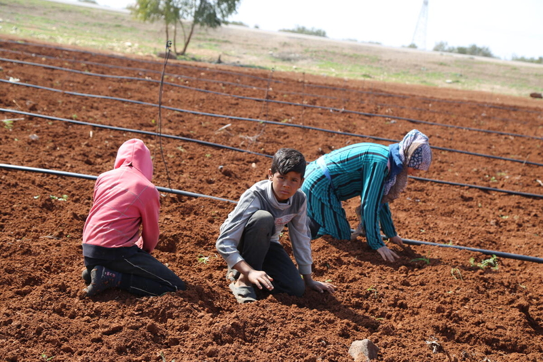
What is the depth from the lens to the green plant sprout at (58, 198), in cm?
394.2
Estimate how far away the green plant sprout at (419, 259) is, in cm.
365.3
